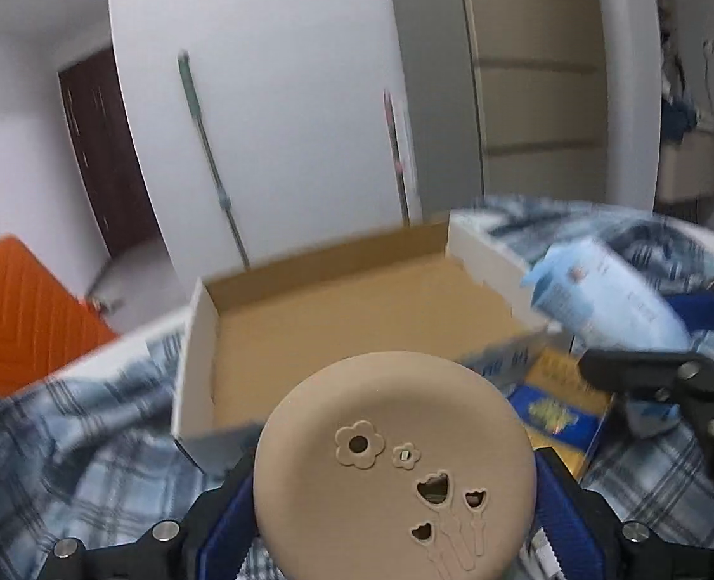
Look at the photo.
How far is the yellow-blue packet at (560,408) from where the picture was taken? Its depth is about 6.8 in.
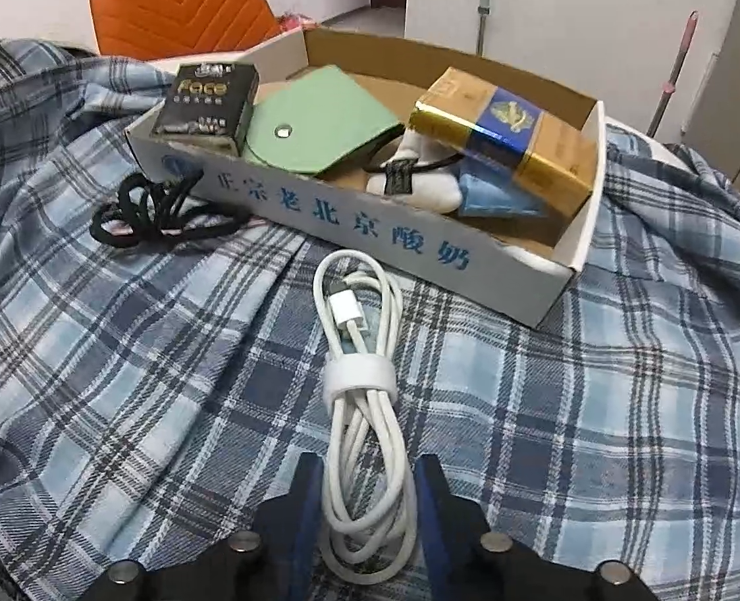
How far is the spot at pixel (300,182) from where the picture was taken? Its depth is about 6.2 in.
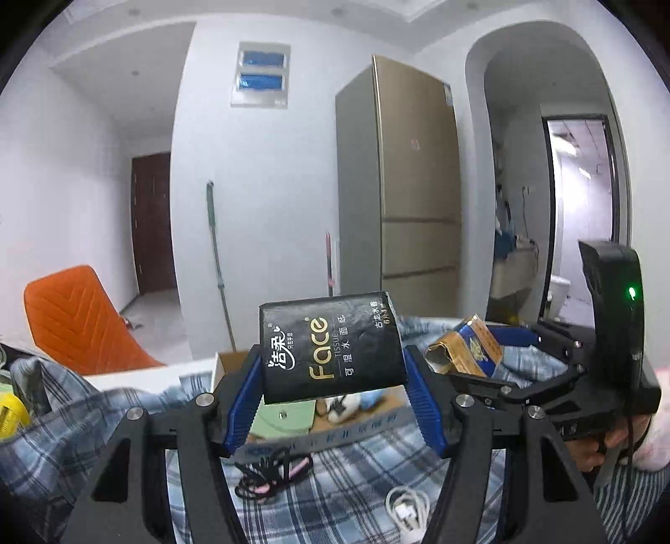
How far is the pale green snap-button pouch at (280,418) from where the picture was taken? Its depth is about 10.3 in.
